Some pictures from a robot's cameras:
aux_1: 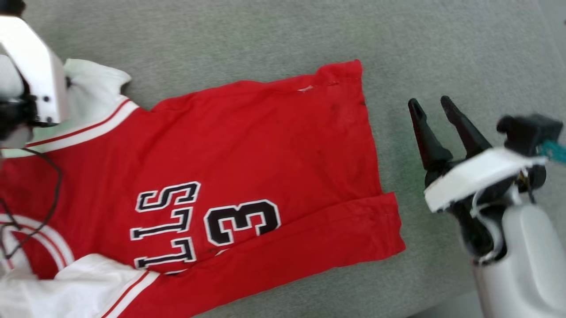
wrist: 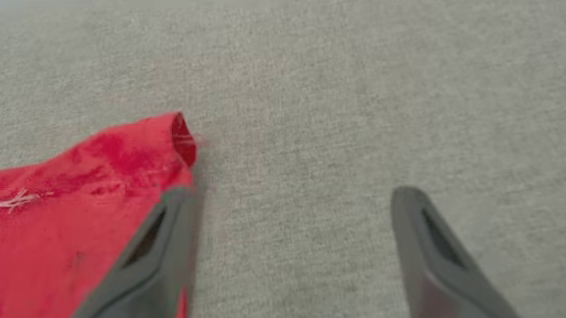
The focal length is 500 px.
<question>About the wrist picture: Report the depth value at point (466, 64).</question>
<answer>approximately 205 mm</answer>
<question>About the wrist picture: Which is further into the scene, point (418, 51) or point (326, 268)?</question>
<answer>point (418, 51)</answer>
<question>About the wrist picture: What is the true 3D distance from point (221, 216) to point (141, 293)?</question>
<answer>approximately 104 mm</answer>
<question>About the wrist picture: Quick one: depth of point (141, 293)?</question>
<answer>approximately 78 mm</answer>
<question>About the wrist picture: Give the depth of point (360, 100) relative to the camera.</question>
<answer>approximately 205 mm</answer>
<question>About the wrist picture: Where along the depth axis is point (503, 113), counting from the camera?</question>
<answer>approximately 186 mm</answer>
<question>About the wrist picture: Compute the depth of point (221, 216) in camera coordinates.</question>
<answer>approximately 182 mm</answer>
